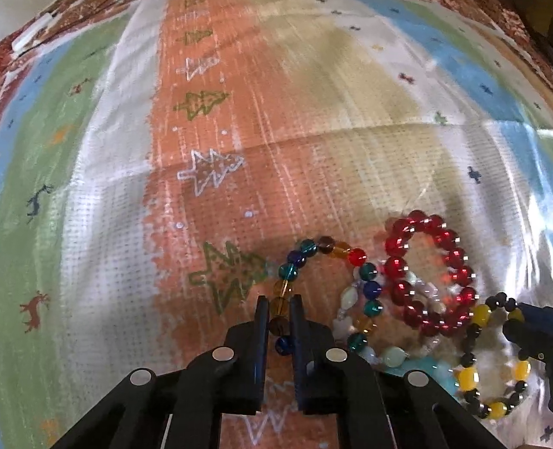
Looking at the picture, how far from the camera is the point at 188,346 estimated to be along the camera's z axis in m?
0.114

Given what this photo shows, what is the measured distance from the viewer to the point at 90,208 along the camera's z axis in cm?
14.3

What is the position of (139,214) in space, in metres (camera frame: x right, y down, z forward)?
(-0.082, -0.007, 0.143)

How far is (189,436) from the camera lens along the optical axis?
0.140 feet

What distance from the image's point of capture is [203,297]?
125 mm

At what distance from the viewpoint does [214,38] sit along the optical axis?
23.1 centimetres

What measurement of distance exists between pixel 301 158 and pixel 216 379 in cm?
13.3

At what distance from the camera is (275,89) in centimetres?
19.0

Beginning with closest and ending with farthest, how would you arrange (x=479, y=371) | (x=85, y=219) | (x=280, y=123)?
1. (x=479, y=371)
2. (x=85, y=219)
3. (x=280, y=123)

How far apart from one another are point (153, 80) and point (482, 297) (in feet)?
1.023

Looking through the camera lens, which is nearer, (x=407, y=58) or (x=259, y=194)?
(x=259, y=194)

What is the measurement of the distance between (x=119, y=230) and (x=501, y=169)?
29.4 cm

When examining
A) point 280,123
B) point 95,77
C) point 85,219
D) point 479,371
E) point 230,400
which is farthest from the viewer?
point 95,77

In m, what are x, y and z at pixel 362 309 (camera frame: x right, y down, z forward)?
(0.043, 0.042, 0.123)

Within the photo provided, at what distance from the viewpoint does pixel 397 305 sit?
121 mm

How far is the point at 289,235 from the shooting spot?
141 mm

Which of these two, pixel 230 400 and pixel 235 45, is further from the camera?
pixel 235 45

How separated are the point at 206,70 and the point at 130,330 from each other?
0.212 m

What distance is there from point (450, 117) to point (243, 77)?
0.184 metres

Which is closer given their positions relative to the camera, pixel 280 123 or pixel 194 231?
pixel 194 231

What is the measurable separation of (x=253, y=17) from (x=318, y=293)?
1.062 ft

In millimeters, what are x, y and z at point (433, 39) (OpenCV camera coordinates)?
(232, -284, 272)

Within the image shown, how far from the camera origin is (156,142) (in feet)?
0.550
